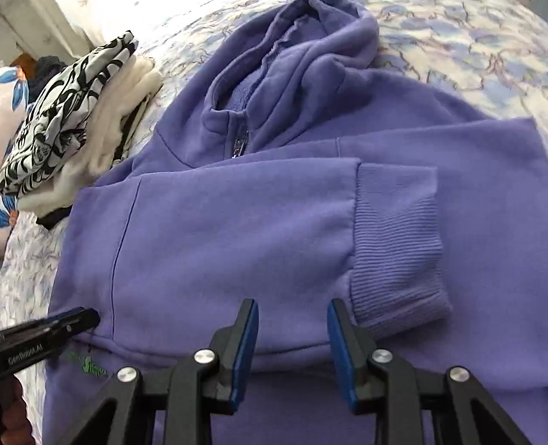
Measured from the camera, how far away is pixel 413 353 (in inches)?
4.25

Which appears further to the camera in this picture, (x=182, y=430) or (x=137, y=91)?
(x=137, y=91)

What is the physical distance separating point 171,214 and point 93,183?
0.198 m

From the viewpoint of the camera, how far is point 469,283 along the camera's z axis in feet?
0.367

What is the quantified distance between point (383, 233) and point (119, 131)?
1.280 ft

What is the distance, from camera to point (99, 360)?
0.579 ft

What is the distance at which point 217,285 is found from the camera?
0.157m

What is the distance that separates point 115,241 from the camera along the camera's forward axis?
0.214 meters

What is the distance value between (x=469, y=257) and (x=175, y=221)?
0.660ft

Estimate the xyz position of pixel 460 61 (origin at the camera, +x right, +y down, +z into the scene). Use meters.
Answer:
(0.206, -0.190, 0.201)

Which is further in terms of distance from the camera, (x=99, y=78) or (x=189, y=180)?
(x=99, y=78)

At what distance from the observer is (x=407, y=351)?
0.360 feet

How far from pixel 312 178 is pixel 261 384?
0.129 m

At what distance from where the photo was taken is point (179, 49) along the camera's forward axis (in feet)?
1.501

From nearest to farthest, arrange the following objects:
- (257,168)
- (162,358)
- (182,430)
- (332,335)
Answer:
(182,430) < (332,335) < (162,358) < (257,168)

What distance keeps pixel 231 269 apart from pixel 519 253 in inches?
7.06

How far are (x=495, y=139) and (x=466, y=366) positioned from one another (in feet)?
0.529

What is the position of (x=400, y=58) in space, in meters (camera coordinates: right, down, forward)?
(0.137, -0.188, 0.229)

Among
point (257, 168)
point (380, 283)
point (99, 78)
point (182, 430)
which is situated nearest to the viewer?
point (182, 430)

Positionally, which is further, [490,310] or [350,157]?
[350,157]

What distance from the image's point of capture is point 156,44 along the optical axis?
605 millimetres

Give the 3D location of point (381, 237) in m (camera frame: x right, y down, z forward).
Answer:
(0.055, 0.007, 0.128)

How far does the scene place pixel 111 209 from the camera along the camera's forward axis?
0.242 metres
